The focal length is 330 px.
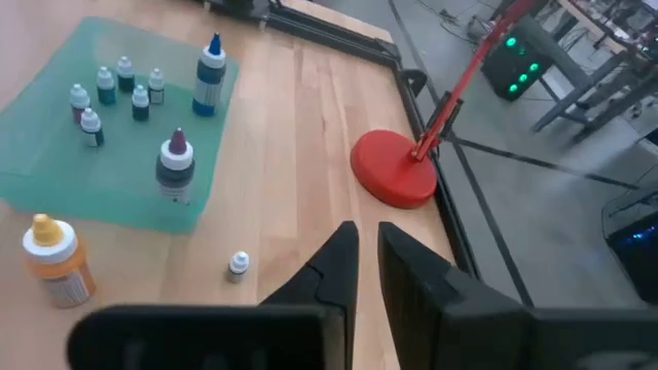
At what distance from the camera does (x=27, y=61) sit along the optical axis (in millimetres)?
407

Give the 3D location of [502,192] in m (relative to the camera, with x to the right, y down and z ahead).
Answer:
(1.291, 0.055, 2.446)

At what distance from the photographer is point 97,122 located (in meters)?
0.355

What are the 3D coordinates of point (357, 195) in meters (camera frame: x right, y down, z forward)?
(0.045, 0.015, 0.489)

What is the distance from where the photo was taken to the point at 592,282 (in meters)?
2.215

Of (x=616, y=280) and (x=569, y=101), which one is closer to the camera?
(x=616, y=280)

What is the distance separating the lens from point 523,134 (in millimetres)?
3230

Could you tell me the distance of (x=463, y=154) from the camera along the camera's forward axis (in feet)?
8.376

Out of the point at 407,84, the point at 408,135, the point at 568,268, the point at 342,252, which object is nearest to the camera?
the point at 342,252

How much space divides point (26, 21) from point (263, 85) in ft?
1.055

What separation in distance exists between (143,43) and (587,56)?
427.7 cm

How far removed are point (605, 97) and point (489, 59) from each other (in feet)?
3.932

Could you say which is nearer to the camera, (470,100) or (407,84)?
(407,84)

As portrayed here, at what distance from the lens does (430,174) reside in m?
0.545

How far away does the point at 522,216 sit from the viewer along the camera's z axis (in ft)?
7.749

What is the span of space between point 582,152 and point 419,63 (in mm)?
2027

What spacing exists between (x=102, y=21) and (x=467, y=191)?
88.83 inches

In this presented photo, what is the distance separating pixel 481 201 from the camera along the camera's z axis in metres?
2.268

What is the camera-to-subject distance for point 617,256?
8.312ft

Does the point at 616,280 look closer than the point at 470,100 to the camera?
Yes

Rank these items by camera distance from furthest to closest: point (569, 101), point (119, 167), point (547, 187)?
1. point (569, 101)
2. point (547, 187)
3. point (119, 167)

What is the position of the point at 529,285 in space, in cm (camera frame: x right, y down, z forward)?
(120.3, 59.0, 196.2)

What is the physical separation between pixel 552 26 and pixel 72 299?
463.6cm
